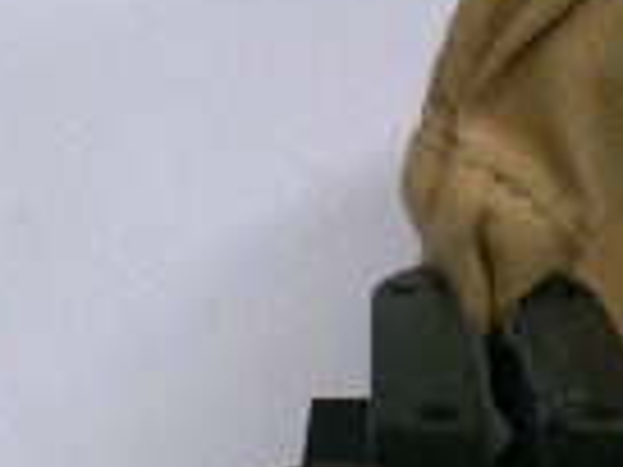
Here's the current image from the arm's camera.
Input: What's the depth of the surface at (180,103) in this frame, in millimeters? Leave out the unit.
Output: 254
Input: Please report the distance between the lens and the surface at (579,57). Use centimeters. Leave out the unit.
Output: 12
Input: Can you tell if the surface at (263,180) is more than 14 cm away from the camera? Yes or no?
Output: yes
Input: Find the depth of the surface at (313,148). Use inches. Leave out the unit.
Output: 9
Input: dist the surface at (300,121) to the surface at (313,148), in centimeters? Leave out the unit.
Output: 1
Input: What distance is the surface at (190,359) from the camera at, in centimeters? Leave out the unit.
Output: 20
